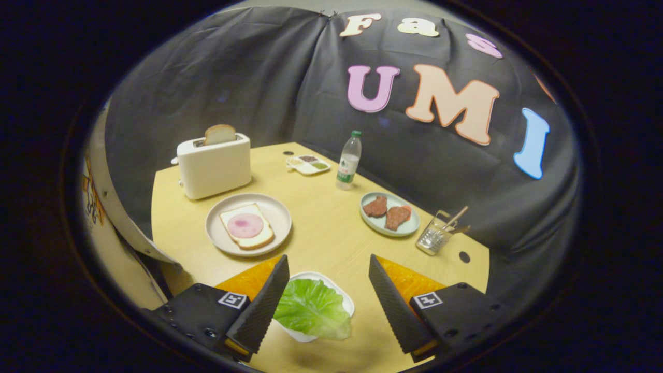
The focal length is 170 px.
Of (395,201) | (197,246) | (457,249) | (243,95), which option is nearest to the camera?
(197,246)

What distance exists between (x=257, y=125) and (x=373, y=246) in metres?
0.958

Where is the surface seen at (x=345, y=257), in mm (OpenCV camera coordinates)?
(21, 165, 356)

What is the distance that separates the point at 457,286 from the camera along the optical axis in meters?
0.064

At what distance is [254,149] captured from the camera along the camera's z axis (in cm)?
77.7

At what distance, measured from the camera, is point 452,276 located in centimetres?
32.3

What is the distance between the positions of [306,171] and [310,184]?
0.077 meters

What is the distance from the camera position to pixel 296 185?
1.868 feet

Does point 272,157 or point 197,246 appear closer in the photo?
point 197,246

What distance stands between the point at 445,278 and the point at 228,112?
4.013 ft

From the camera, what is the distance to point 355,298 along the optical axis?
267 millimetres

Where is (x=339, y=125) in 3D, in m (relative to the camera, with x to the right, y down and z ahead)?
(0.013, -0.405, 0.823)

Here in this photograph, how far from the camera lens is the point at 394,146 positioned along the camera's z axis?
26.59 inches

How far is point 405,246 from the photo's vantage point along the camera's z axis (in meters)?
0.408

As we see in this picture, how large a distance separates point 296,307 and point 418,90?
842 mm

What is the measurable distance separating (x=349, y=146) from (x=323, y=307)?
0.494 m

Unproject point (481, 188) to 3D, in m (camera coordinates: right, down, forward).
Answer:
(0.560, -0.019, 0.474)

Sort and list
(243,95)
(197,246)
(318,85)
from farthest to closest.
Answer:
(318,85), (243,95), (197,246)

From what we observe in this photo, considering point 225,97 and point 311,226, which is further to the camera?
point 225,97

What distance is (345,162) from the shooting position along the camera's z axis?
0.544m

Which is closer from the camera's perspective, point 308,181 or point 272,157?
point 308,181

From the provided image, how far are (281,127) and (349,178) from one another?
69.6 cm

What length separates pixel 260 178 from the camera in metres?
0.560
